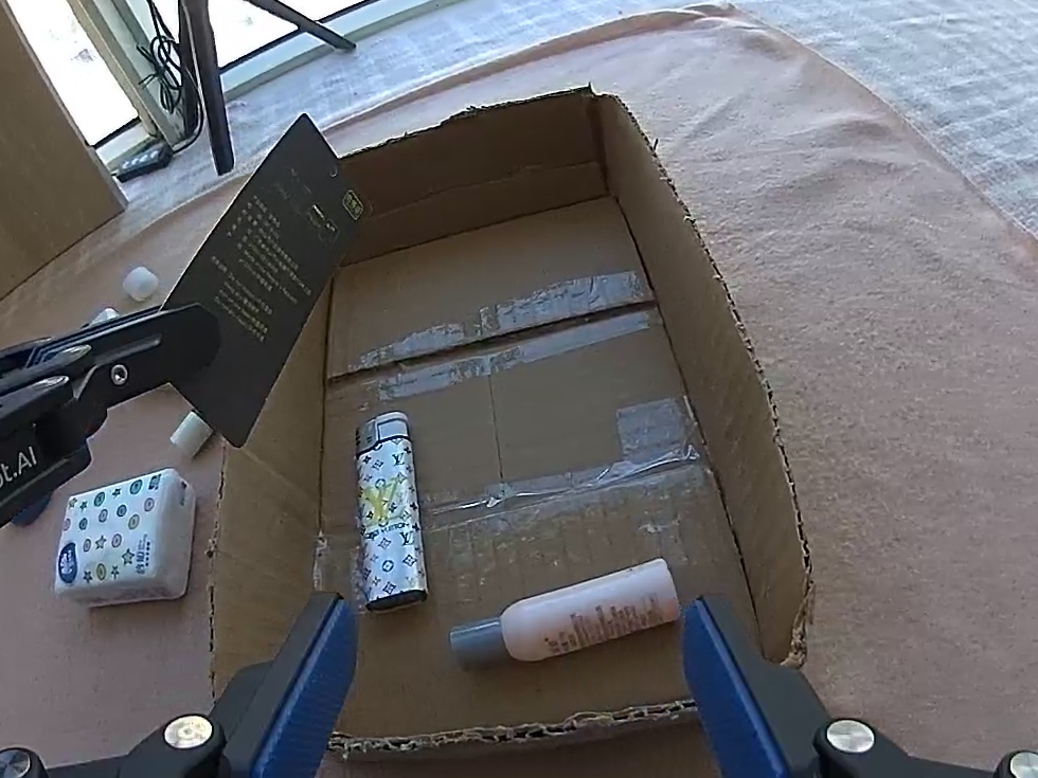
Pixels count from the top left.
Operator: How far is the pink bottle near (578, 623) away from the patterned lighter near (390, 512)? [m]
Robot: roughly 0.083 m
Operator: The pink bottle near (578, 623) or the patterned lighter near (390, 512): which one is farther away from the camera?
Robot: the patterned lighter
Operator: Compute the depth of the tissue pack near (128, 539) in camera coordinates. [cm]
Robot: roughly 24.9 cm
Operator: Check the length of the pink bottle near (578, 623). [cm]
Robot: roughly 7.2 cm
